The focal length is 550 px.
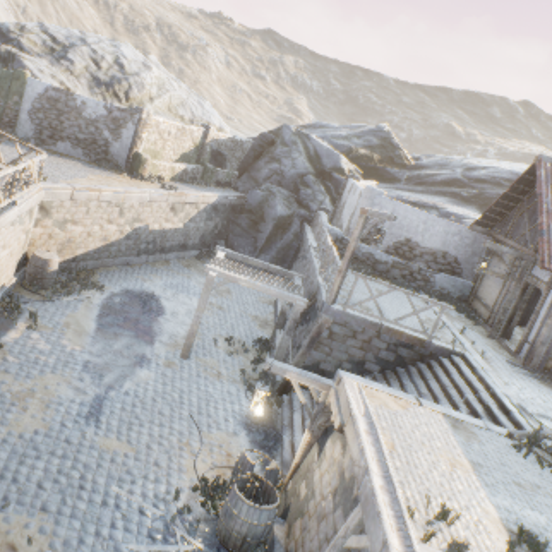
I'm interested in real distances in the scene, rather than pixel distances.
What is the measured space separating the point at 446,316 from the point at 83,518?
46.9ft

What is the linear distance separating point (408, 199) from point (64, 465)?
977 inches

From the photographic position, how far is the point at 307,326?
1818 centimetres

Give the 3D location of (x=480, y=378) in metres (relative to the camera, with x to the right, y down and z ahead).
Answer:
(5.09, 2.51, 15.28)

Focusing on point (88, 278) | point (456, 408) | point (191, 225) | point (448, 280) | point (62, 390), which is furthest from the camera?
point (191, 225)

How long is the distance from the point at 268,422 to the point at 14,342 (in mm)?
7326

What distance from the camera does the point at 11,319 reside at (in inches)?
606

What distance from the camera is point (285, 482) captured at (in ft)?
40.9

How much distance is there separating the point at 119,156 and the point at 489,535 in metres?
22.3

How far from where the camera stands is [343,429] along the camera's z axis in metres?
10.6

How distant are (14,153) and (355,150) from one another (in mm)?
22781

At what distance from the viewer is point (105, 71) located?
106 ft

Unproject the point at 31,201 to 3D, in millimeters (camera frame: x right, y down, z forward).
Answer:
(-7626, -2336, 16011)

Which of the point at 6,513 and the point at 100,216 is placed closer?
the point at 6,513

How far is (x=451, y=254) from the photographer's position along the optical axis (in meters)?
23.0

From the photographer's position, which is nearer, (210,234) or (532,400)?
(532,400)

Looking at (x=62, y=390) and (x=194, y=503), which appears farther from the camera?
(x=62, y=390)

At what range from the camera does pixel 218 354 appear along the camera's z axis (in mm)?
18582

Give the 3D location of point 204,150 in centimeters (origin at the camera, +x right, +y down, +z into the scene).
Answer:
(-424, -740, 3107)

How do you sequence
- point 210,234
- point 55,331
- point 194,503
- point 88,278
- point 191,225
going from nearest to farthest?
point 194,503
point 55,331
point 88,278
point 191,225
point 210,234

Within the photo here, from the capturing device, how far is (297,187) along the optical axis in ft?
102

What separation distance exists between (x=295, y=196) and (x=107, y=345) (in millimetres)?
17109

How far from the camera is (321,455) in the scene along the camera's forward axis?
1153 cm
